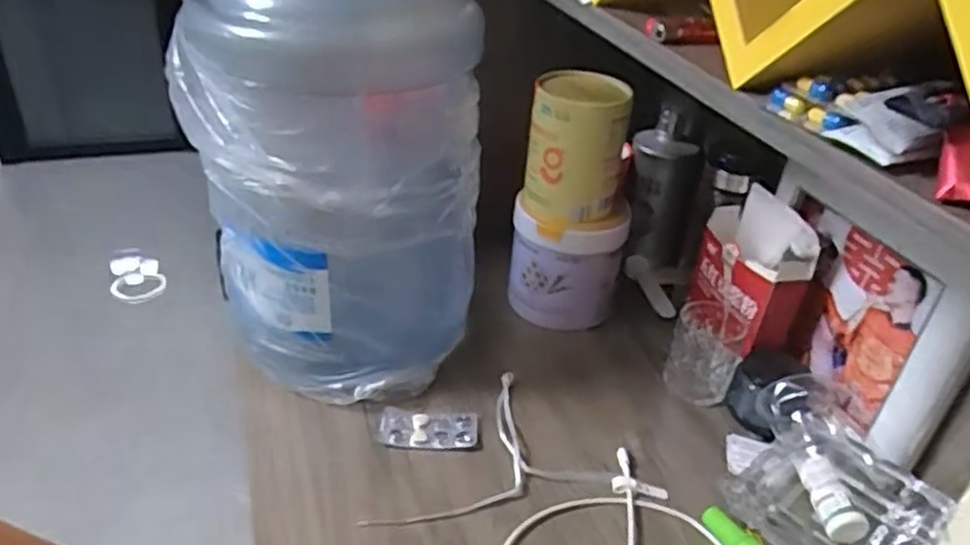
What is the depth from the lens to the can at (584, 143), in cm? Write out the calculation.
Edge pixels: (579, 70), (558, 237)
True span parallel to the image plane ≈ 18.0 cm
Apparent span = √((579 - 558)² + (237 - 70)²) = 168 px
Focal length ≈ 720 px
Distance = focal length · true span / apparent span = 720 · 18.0 / 168 = 77.1 cm
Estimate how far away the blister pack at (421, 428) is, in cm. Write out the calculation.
Edge pixels: (376, 426), (479, 434)
True span parallel to the image plane ≈ 9.8 cm
Apparent span = √((479 - 376)² + (434 - 426)²) = 103 px
Distance = focal length · true span / apparent span = 720 · 9.8 / 103 = 68.5 cm
